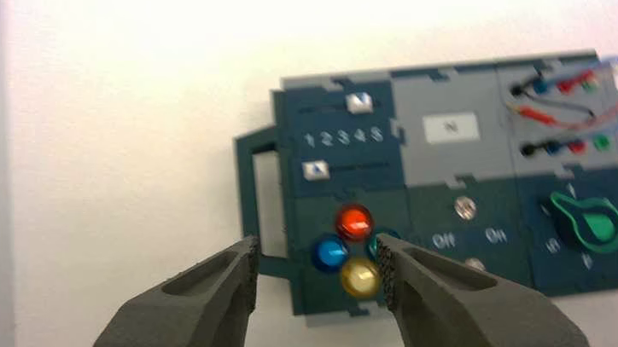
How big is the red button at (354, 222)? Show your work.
Real span ≈ 3.0 cm
Edge pixels: (335, 222), (371, 222)
Apparent span = 371 - 335 = 36 px
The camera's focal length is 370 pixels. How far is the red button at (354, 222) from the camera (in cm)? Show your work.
Distance from the camera = focal length * real span / apparent span = 370 * 3.0 / 36 = 30.8 cm
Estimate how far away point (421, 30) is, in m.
0.438
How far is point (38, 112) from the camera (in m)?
0.418
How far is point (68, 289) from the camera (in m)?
0.395
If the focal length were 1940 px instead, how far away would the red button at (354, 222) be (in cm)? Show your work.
Distance from the camera = focal length * real span / apparent span = 1940 * 3.0 / 36 = 161.7 cm
